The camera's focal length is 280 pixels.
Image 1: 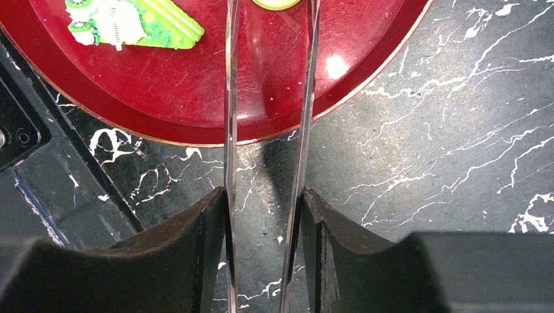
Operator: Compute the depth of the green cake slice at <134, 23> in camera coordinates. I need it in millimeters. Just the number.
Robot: 160
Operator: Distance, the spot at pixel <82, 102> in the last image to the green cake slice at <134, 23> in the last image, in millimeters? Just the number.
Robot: 70
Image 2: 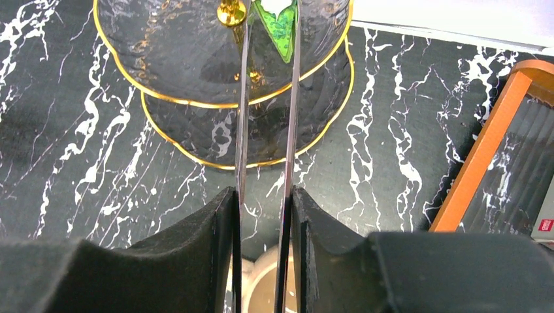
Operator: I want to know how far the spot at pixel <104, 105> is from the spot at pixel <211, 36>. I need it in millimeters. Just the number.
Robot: 197
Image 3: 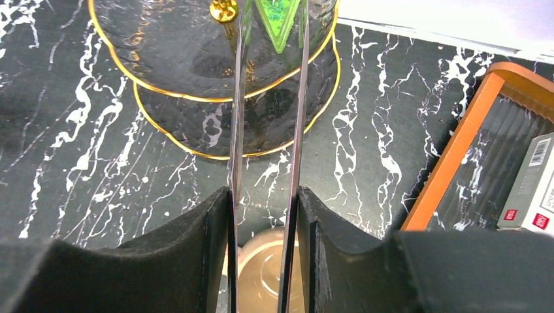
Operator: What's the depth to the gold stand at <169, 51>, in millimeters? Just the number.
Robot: 237
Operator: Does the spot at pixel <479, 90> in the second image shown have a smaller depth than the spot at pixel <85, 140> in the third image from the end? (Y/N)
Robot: N
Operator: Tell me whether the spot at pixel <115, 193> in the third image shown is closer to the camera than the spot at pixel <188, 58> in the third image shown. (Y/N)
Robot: N
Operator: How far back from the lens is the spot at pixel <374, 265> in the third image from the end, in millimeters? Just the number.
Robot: 45
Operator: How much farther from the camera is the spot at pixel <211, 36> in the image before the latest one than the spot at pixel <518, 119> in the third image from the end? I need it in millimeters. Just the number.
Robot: 46
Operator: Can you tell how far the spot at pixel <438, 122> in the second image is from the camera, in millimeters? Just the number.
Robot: 326
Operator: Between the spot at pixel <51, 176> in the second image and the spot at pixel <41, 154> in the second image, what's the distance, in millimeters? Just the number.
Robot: 32
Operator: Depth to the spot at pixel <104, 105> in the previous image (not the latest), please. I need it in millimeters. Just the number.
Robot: 349
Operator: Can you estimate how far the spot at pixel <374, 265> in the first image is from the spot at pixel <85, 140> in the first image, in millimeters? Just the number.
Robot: 246
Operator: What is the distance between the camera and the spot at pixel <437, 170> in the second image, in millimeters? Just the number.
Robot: 314
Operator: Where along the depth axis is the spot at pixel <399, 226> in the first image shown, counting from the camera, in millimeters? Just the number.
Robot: 216
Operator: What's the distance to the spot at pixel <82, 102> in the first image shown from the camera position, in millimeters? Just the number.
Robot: 190
